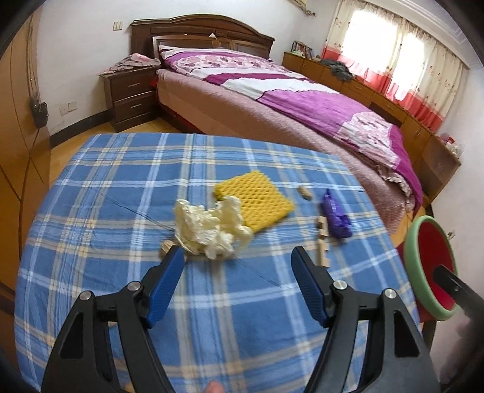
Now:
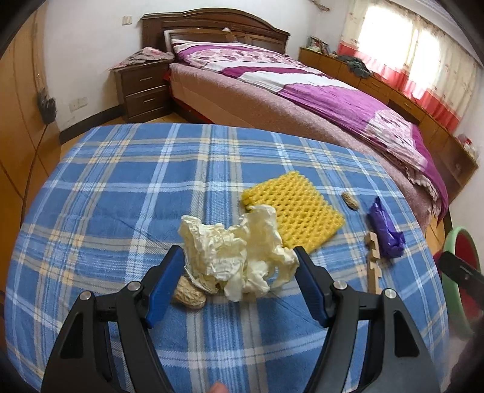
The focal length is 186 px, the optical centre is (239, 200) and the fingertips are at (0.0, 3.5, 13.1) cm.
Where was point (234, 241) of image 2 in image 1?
[212, 218]
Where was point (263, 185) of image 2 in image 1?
[230, 180]
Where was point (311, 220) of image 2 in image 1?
[265, 205]
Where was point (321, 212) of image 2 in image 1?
[274, 199]
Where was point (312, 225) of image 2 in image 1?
[265, 209]
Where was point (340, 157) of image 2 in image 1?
[302, 158]
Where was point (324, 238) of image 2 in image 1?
[275, 218]
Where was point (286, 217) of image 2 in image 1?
[245, 203]
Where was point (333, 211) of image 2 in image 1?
[284, 199]
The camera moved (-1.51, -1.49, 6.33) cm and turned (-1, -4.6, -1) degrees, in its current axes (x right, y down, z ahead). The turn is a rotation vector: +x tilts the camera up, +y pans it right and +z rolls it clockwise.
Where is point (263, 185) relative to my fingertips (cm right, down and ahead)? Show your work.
In image 1: (230, 180)
Lens distortion: small
With the camera's turn undone = (230, 180) rotated by (1, 4.6, 1) degrees = (245, 177)
Disparity in x = 245 - 263 = -18 px
Pixels from centre = 245 - 239 = 6 px
Depth = (focal length · move right - pixels from centre · move ahead) / disparity = (186 · (-1.51) - 6 · 6.33) / (-18) = (-280.86 - 37.98) / (-18) = -318.84 / (-18) = 17.7 cm
Right of the camera = (x - centre x) · depth / focal length = (263 - 239) · 17.7 / 186 = 2.3 cm
Down from the camera = (y - centre y) · depth / focal length = (185 - 200) · 17.7 / 186 = -1.4 cm
Offset = (right, down, depth) - fingertips = (2.3, -1.4, 17.7) - (0.0, 3.5, 13.1) = (2.3, -4.9, 4.6) cm
Between the fingers? no
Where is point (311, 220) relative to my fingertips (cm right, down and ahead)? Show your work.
In image 1: (265, 205)
Lens distortion: too large to triangulate
Estimated depth ≈ 15.8 cm
Right of the camera ≈ 6.4 cm
Down from the camera ≈ 1.8 cm
Offset = (right, down, depth) - fingertips = (6.4, 1.8, 15.8) - (0.0, 3.5, 13.1) = (6.4, -1.7, 2.7) cm
Between the fingers? no
